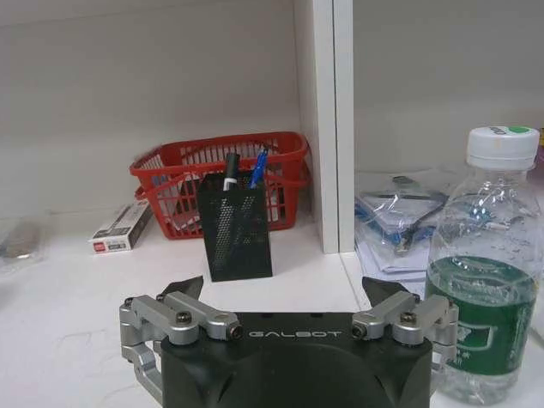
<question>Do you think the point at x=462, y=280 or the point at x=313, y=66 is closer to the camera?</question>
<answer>point at x=462, y=280</answer>
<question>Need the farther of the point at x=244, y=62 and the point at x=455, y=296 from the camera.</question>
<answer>point at x=244, y=62</answer>
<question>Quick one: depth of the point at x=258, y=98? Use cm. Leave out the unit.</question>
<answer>57.8</answer>
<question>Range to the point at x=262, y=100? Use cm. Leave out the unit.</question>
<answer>58.0</answer>
